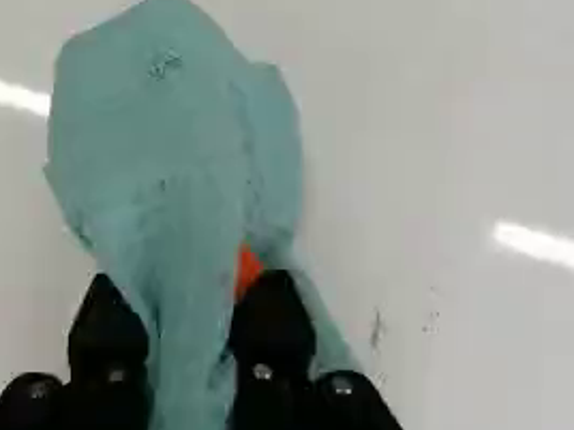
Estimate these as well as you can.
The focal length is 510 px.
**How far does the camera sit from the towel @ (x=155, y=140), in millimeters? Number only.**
132

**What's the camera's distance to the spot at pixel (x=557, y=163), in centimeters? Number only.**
25.6

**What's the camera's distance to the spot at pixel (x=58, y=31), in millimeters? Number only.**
234

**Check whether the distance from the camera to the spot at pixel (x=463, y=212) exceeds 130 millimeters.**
Yes.

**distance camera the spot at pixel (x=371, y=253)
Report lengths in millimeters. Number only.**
228

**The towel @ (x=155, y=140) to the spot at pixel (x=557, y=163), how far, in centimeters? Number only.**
19.7

